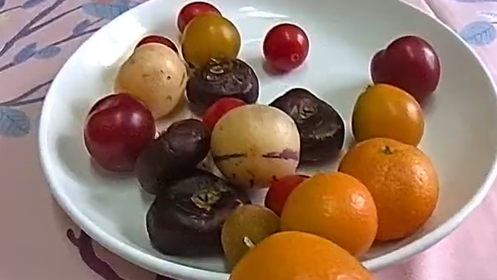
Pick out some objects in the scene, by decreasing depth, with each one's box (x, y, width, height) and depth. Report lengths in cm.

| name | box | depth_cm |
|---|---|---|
| red cherry tomato | [262, 23, 48, 50] | 29.2 |
| red cherry tomato | [371, 36, 70, 66] | 26.4 |
| dark brown water chestnut | [186, 59, 73, 55] | 26.4 |
| dark brown water chestnut | [271, 88, 74, 77] | 24.1 |
| red cherry tomato | [84, 93, 72, 79] | 22.3 |
| dark brown water chestnut | [135, 119, 74, 75] | 21.4 |
| red cherry tomato | [265, 173, 43, 43] | 20.6 |
| dark brown water chestnut | [146, 171, 100, 85] | 19.9 |

